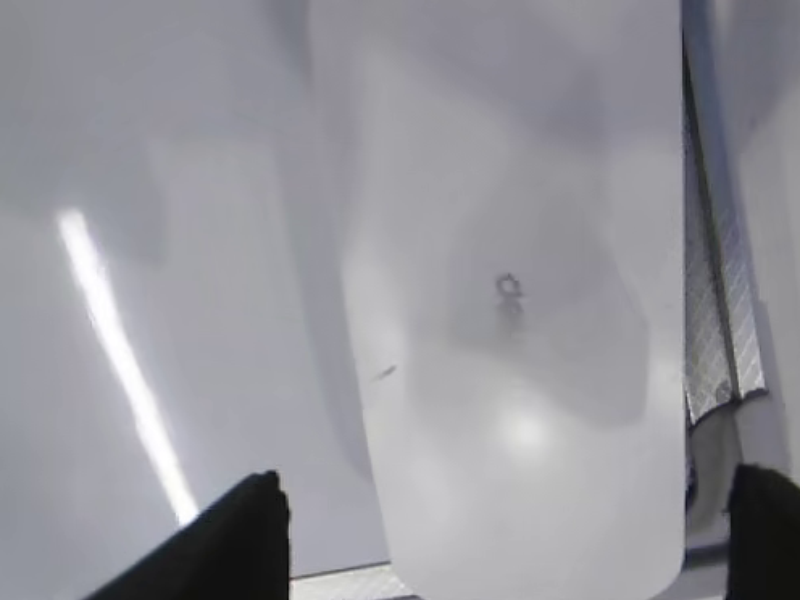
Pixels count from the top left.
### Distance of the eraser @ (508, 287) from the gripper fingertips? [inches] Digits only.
1.6

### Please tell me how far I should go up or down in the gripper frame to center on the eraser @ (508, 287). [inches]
up 1.1

